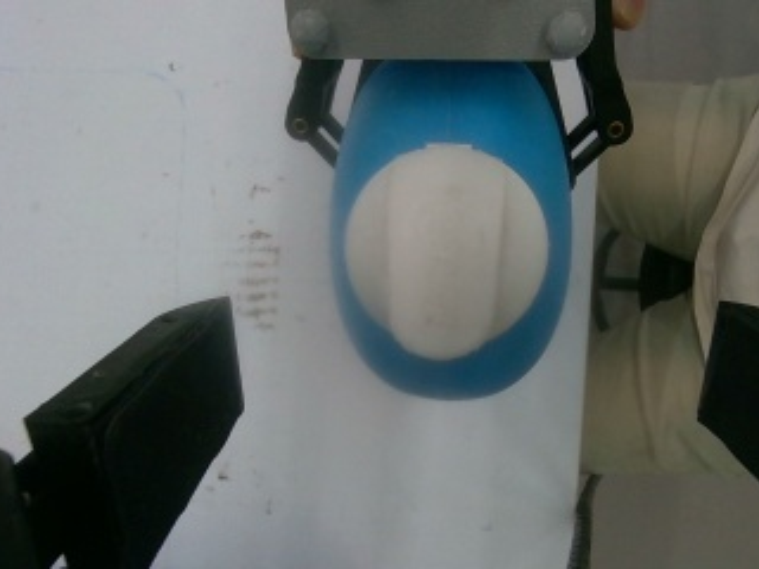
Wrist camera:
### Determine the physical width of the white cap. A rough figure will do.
Roughly 39 mm

